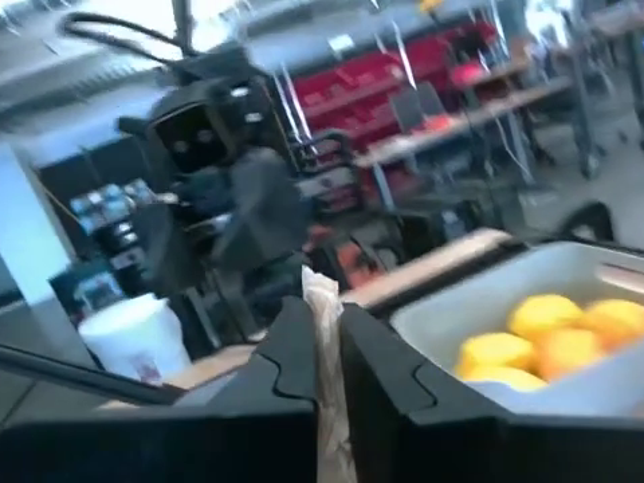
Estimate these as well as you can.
Question: What length does the yellow fruit located at <549, 313> have (centimeters)? Round it.
Answer: 6 centimeters

